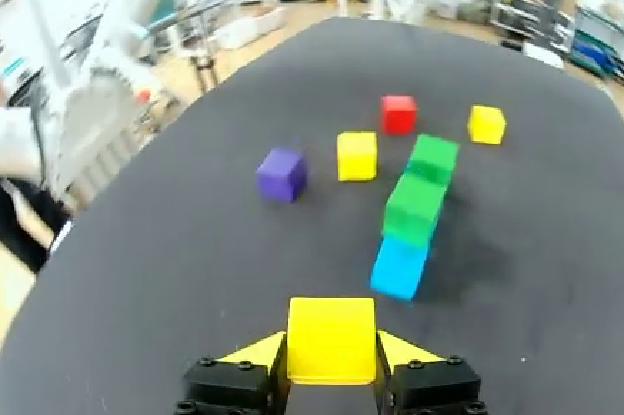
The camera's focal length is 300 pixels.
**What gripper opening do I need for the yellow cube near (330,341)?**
3.1 centimeters

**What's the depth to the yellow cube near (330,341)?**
10.0 centimeters

